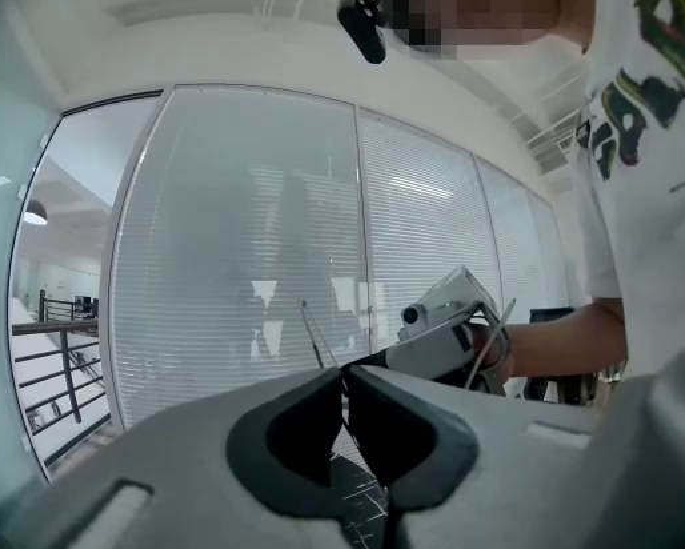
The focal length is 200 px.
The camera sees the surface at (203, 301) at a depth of 63.2cm.
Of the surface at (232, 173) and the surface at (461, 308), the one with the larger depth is the surface at (232, 173).
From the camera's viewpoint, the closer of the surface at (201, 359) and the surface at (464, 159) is the surface at (201, 359).
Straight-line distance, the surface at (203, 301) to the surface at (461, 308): 76.3cm.
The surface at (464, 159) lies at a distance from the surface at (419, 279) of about 108.5cm.
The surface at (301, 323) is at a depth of 73.6cm.
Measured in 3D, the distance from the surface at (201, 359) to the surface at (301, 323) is 39.0cm.
